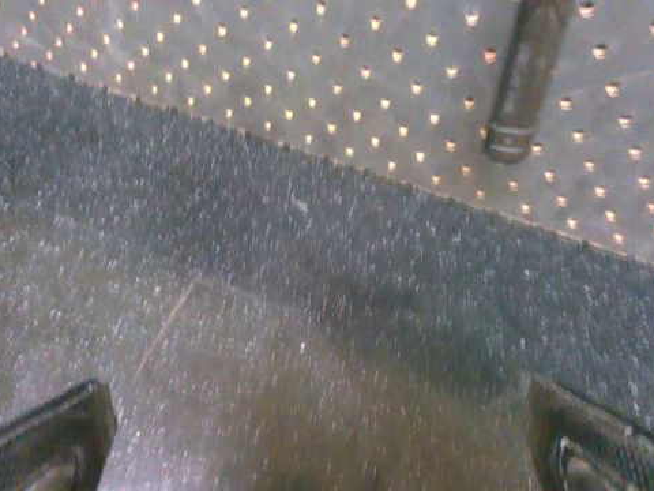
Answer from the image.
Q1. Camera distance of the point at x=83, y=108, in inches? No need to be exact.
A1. roughly 11 inches

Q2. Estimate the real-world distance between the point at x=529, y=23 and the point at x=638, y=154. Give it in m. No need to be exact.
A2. roughly 0.08 meters

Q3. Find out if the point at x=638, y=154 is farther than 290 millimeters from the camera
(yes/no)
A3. no

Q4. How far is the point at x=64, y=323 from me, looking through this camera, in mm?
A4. roughly 211 millimeters

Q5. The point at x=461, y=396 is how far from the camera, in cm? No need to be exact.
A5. roughly 21 centimeters

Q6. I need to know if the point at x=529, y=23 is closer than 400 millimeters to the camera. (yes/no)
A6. yes

